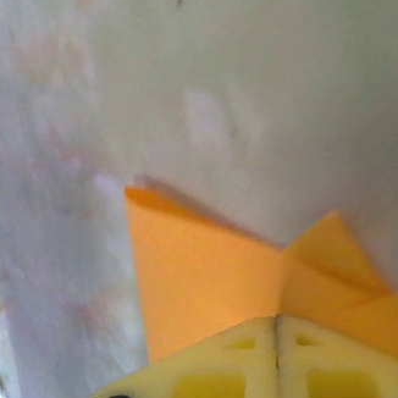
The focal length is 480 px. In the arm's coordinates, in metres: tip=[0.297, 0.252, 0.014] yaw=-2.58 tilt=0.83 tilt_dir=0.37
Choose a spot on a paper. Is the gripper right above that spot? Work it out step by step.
Paper: pixel (203, 274)
Going straight down, the gripper lands at: (288, 330)
Gap right in the image ~ -0.023 m
Gap up in the image ~ 0.004 m
Image right, in the arm's axes = (cos(yaw), sin(yaw)) = (cos(-2.58), sin(-2.58)) = (-0.846, -0.533)
Image up, in the arm's axes = (-sin(yaw), cos(yaw)) = (0.533, -0.846)
Move = gap right * image right + gap up * image up = -0.023 * (-0.846, -0.533) + 0.004 * (0.533, -0.846) = (0.022, 0.009) m
Goal = tip + move = (0.297, 0.252) + (0.022, 0.009) = (0.319, 0.261) m
Distance to move = sqrt(0.022**2 + 0.009**2) = 0.024 m
Lined up (within 0.02 m)? 0.024 >= 0.02, so no
